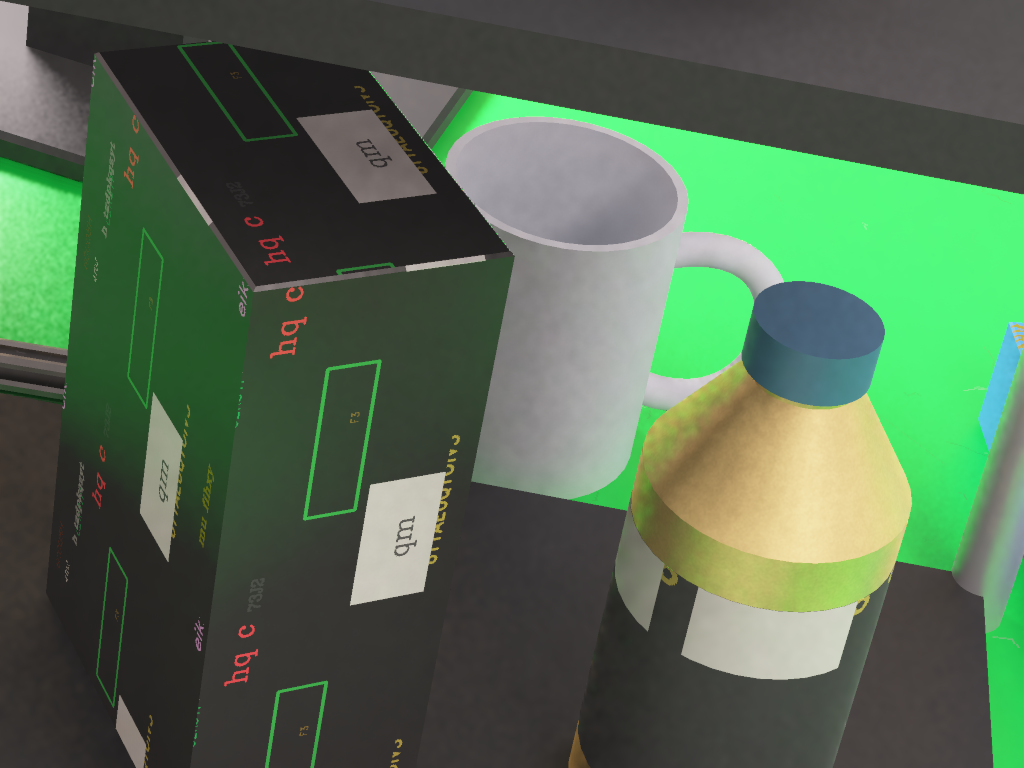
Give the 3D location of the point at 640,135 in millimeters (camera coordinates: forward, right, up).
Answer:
(1023, 45, 86)

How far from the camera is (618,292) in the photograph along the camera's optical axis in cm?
80.8

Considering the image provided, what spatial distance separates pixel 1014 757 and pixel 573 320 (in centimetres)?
16.8

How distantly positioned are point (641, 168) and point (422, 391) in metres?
0.224

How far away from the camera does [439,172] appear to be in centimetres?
64.8

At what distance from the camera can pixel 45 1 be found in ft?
1.636

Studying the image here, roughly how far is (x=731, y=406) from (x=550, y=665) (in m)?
0.133

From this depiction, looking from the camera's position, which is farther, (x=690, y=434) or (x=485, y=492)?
(x=485, y=492)

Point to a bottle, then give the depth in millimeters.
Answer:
(752,554), 656 millimeters

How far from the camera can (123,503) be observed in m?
0.693

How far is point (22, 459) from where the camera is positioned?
0.803m

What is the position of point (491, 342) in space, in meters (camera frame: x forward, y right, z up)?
(0.639, -0.004, 0.009)

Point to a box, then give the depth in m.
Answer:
(266, 409), 0.621 m

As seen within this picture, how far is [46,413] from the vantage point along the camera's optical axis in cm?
82.1

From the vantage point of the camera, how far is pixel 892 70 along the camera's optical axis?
502 mm

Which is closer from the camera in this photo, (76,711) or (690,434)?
(690,434)

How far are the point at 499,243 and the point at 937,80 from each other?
14.9cm

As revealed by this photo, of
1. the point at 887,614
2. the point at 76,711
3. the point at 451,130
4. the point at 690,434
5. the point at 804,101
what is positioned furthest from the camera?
the point at 451,130

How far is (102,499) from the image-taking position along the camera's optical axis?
70.7cm
